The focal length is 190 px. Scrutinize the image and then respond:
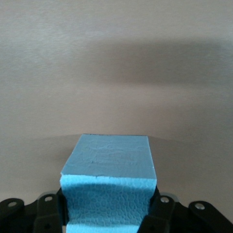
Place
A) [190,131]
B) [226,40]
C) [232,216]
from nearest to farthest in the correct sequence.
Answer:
[226,40] → [190,131] → [232,216]

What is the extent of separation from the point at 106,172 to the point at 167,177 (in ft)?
0.278

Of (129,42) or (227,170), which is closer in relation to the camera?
(129,42)

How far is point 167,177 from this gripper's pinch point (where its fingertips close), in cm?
5.5

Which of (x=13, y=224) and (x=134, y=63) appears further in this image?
(x=134, y=63)

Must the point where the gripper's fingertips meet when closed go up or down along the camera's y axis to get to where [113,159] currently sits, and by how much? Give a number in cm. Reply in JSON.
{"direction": "up", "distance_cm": 3.4}

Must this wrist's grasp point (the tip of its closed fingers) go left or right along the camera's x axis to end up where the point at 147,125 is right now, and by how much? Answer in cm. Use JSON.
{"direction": "right", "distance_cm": 3.1}

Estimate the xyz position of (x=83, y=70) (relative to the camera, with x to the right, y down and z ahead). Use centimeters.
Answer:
(-2.6, -3.6, 15.1)

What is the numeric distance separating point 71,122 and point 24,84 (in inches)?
1.90

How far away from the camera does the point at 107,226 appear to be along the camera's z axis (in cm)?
12.6

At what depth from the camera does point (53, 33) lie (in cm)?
14.4

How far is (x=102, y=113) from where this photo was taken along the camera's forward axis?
0.161m

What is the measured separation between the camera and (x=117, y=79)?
15.2cm

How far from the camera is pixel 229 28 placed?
0.446 feet

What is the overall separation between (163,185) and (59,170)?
0.102 m

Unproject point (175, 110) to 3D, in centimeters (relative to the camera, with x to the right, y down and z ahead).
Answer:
(4.9, -0.5, 15.7)

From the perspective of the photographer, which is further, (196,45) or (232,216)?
(232,216)

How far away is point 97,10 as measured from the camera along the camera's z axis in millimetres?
137

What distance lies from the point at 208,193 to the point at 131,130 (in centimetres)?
10.2

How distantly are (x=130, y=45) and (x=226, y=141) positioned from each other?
117 millimetres

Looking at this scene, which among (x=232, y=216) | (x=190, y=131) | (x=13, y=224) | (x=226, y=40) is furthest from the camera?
(x=232, y=216)

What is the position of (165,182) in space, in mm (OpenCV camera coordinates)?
(47, 64, 179)

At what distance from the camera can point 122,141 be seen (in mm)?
154

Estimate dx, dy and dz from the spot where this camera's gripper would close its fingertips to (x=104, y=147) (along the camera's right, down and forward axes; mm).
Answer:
(-5, -40, -20)

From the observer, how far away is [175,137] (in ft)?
0.539

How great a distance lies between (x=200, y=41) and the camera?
5.51 inches

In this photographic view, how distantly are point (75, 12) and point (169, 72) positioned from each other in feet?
0.274
